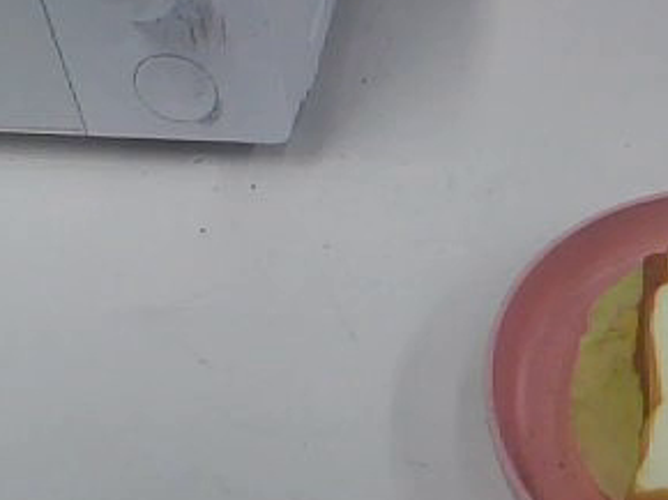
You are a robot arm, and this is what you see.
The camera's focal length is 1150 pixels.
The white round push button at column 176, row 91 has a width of 0.037 meters.
